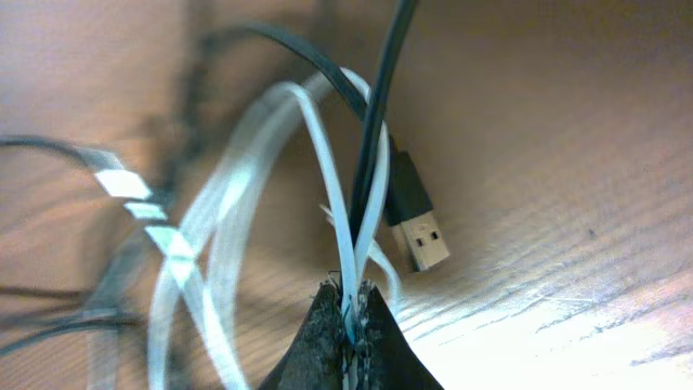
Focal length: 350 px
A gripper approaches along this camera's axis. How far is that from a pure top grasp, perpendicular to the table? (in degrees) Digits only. 16
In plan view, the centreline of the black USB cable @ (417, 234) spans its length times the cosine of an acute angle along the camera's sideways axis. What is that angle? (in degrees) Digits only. 69
